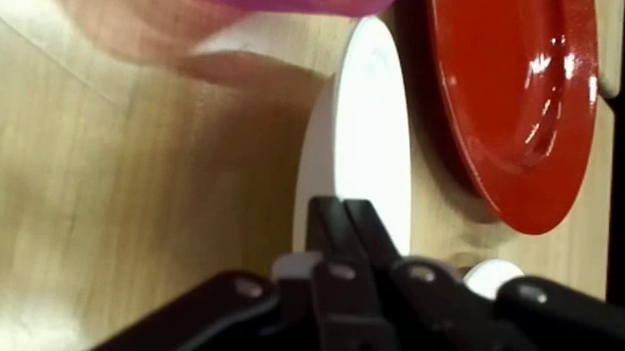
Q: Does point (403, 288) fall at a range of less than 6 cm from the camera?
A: No
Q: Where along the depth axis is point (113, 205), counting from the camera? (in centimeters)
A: 18.8 cm
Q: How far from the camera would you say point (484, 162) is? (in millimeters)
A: 363 mm
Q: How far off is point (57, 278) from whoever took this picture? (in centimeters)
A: 17.2 cm
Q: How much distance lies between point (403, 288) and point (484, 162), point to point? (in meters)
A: 0.250 m
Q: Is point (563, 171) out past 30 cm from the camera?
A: Yes
